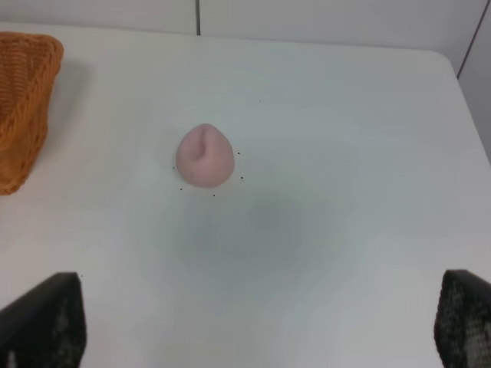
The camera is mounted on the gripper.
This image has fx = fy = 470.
the peach measured width (m)	0.06
estimated depth of the basket (m)	0.44
